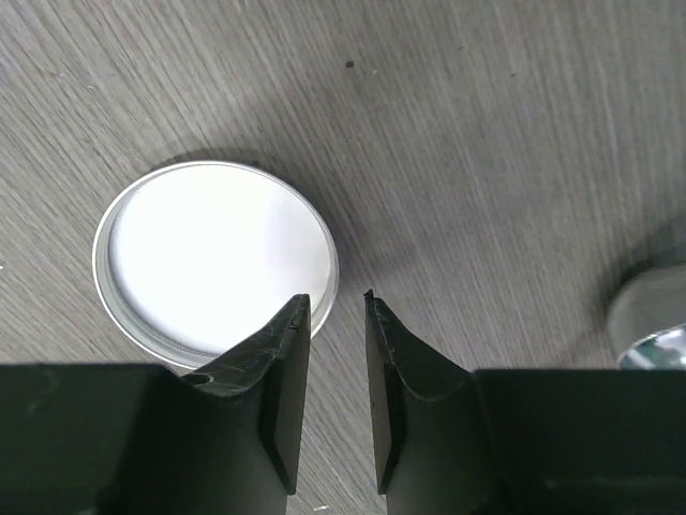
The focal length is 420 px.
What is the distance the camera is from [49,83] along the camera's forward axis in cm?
12.6

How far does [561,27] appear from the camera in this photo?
137mm

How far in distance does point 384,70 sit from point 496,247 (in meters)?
0.082

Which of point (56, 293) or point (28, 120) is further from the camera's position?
point (56, 293)

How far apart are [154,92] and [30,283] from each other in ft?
0.284

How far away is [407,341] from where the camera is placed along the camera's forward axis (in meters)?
0.100

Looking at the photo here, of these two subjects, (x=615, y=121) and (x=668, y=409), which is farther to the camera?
(x=615, y=121)

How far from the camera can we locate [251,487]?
0.063 meters

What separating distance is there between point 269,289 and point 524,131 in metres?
0.111

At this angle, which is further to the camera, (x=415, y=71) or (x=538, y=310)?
(x=538, y=310)

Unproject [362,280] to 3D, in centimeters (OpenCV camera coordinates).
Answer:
(0.7, 0.9, 17.0)

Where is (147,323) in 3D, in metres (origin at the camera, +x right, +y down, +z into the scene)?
(-0.078, 0.026, 0.166)

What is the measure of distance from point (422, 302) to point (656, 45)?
0.403 feet

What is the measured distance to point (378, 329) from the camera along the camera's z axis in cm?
11.1

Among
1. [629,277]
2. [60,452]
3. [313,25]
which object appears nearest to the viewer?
[60,452]

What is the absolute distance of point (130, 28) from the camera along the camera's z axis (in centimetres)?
12.3

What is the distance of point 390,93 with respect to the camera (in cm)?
14.0

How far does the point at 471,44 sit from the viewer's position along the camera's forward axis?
0.136 meters

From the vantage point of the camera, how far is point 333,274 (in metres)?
0.163

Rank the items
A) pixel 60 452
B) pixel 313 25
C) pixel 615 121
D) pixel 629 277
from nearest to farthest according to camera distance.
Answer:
pixel 60 452 < pixel 313 25 < pixel 615 121 < pixel 629 277

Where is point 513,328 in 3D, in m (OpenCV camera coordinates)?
(0.077, 0.033, 0.190)

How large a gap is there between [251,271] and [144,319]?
0.156ft
